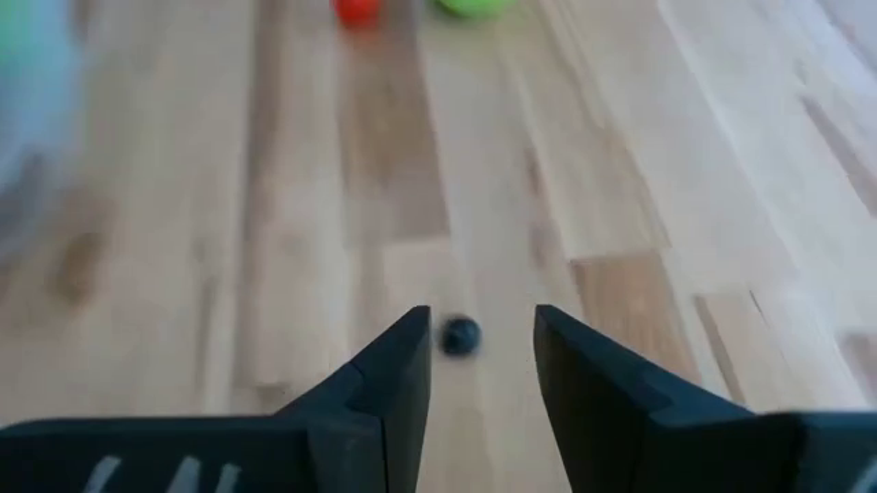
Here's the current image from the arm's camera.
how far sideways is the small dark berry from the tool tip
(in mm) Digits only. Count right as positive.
-6

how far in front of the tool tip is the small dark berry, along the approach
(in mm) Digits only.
41

